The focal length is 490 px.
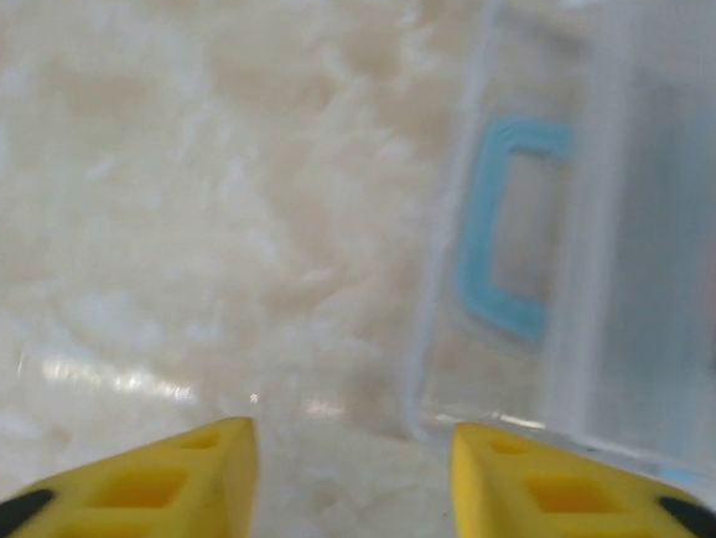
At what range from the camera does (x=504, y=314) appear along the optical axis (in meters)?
0.27

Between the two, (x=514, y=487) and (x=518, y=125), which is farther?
(x=518, y=125)

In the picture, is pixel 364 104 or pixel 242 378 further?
pixel 364 104

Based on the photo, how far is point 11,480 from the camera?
19.9 cm

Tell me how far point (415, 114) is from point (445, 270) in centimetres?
9.2

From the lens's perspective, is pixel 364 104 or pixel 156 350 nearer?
pixel 156 350

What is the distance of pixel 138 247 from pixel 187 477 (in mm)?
184

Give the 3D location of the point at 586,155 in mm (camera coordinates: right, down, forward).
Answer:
(144, -71, 307)

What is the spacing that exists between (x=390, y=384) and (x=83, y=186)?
17.8cm

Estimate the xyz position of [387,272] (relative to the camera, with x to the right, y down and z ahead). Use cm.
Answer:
(1.5, 0.2, 25.9)

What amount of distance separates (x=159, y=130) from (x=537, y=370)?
236 millimetres

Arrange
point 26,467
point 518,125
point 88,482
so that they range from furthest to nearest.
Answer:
point 518,125
point 26,467
point 88,482

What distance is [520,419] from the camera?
261 mm

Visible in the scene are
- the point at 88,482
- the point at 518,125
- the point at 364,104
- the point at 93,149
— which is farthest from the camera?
the point at 518,125

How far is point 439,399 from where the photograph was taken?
25.2 cm

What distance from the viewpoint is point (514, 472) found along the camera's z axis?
0.07 meters

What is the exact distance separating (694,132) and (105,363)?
39.0 cm

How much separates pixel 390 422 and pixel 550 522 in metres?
0.19

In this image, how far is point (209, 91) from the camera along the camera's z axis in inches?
9.96

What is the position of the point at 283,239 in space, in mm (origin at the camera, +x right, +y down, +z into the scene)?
(-38, -15, 248)

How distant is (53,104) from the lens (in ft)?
0.76

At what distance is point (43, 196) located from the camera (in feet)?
0.73

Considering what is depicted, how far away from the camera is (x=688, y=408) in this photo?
0.29 meters
